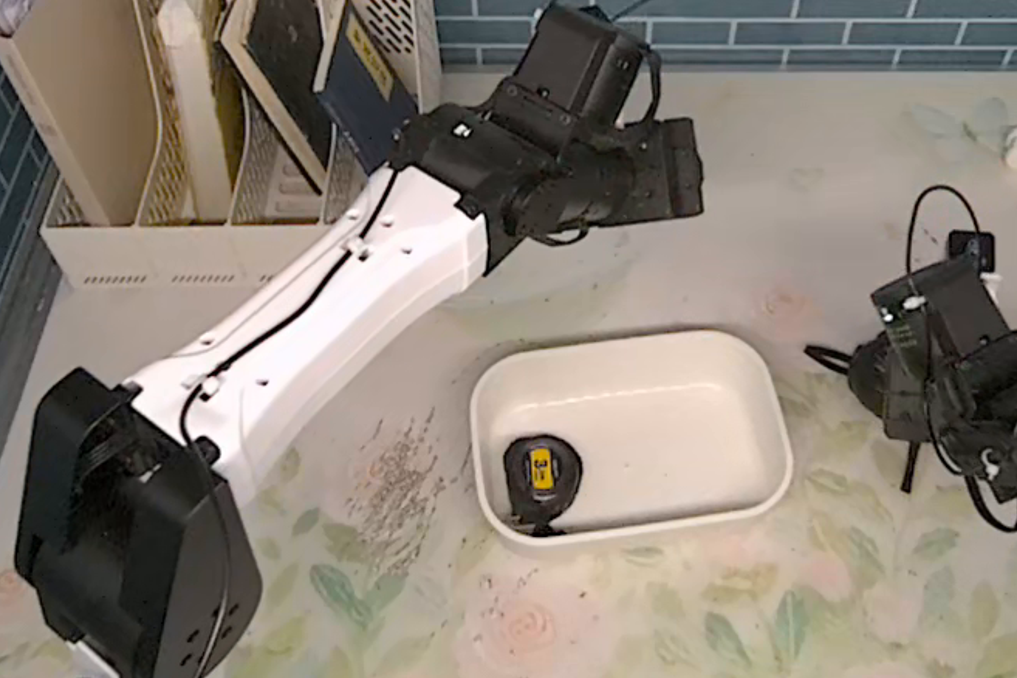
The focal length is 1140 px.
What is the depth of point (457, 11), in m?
1.191
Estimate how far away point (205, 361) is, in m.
0.492
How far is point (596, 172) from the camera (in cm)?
69.7
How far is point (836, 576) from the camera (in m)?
0.891
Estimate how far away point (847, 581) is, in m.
0.890
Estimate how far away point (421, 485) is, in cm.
93.5
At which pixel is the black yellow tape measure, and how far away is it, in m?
(542, 471), 0.905 m
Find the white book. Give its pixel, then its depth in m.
(194, 28), 0.899 m
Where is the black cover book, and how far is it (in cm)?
(274, 42), 101.0 cm
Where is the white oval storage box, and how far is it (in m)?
(674, 431), 0.962 m
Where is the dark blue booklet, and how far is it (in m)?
(362, 93), 1.069 m
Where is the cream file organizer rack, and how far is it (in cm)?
(205, 76), 93.3 cm
